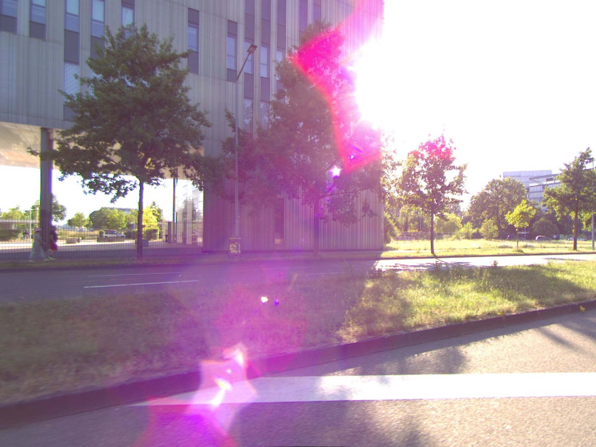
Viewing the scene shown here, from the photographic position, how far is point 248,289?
23.7 feet

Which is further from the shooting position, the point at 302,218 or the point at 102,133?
the point at 302,218

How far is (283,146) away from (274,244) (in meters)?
10.7

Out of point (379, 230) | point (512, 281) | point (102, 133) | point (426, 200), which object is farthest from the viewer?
point (379, 230)

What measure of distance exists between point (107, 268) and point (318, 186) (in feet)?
38.9

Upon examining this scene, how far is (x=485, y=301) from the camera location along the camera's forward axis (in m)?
6.15

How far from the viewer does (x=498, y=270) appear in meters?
10.5

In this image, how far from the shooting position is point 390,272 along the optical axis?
9.57m

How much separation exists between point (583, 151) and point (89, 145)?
42399 mm

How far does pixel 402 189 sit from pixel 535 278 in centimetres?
1825

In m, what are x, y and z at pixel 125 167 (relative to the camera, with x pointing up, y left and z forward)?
(2.52, 8.05, 17.43)

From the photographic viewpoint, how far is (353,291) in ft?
22.1

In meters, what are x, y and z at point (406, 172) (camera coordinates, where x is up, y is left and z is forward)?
(3.41, -7.56, 25.17)

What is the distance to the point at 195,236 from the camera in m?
26.9

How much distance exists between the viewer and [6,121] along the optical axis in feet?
69.0

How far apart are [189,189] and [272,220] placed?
22.9 feet

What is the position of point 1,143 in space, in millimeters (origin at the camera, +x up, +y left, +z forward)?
(5398, 20908, 26694)

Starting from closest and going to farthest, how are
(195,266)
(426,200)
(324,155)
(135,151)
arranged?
(195,266)
(135,151)
(324,155)
(426,200)

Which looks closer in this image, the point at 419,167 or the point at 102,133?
the point at 102,133

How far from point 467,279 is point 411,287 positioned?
222 cm

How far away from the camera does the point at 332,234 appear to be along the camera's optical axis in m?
30.9

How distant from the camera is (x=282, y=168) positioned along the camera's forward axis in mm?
19717
